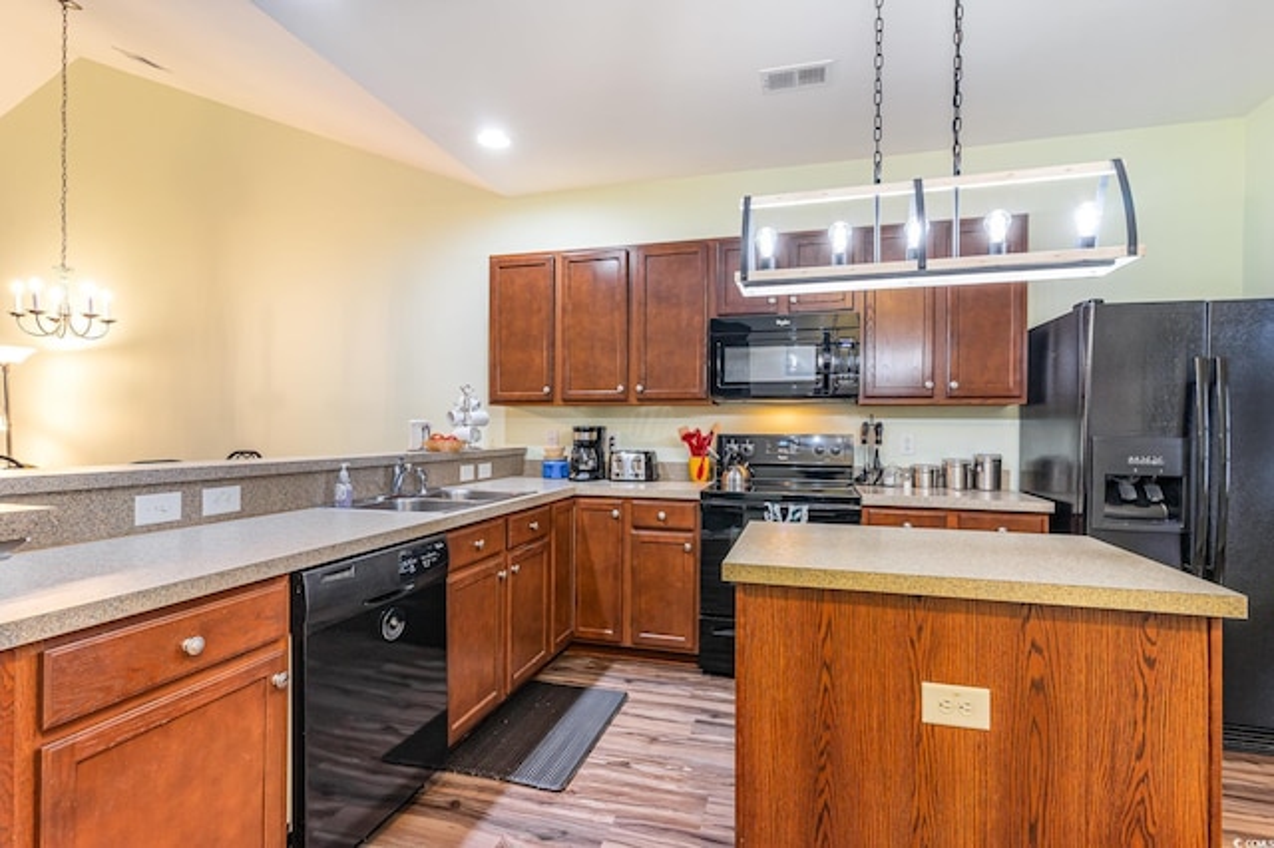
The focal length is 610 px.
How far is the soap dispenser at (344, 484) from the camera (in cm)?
253.1
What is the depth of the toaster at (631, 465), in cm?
381.2
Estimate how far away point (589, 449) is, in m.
3.857
